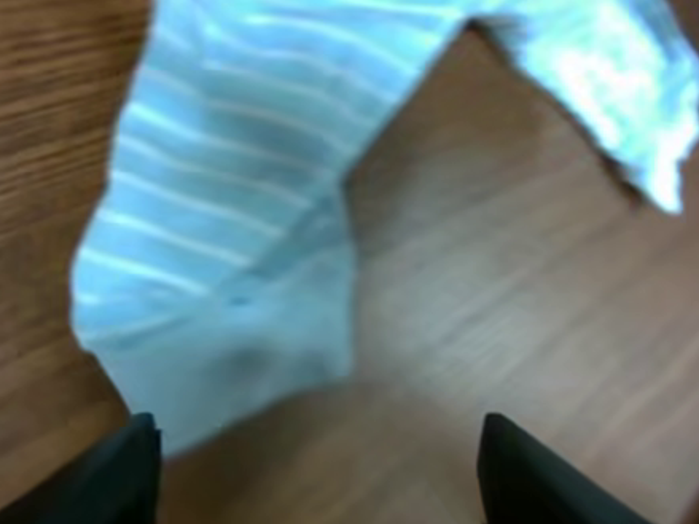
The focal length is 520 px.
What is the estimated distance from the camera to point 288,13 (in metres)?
0.145

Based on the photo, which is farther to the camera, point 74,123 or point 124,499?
point 74,123

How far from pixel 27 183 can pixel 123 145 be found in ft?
0.077

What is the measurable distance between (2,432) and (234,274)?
6.7cm

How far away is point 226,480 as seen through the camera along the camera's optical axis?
0.150m

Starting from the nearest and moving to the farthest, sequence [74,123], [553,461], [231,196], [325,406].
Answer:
1. [553,461]
2. [74,123]
3. [231,196]
4. [325,406]

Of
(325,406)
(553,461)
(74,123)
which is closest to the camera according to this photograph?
(553,461)

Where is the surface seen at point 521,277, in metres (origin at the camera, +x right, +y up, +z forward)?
(0.072, -0.007, 0.221)

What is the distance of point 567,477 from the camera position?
7.1 cm

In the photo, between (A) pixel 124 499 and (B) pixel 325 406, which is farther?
(B) pixel 325 406

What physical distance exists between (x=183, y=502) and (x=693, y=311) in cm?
30.8

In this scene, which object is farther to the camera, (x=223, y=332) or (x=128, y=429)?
(x=223, y=332)

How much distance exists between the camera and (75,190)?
0.400 ft

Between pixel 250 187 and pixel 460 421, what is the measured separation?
12.6cm

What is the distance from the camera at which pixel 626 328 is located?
27.3cm

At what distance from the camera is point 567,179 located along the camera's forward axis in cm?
23.5

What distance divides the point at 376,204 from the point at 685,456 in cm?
28.2

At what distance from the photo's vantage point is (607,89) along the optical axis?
239mm

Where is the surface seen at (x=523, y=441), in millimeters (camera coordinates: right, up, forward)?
(27, -28, 81)

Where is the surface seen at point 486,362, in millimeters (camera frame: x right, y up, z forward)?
(55, -40, 212)

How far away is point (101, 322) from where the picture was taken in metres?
0.123

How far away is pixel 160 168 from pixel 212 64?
31mm

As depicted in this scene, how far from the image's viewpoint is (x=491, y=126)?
0.204 meters
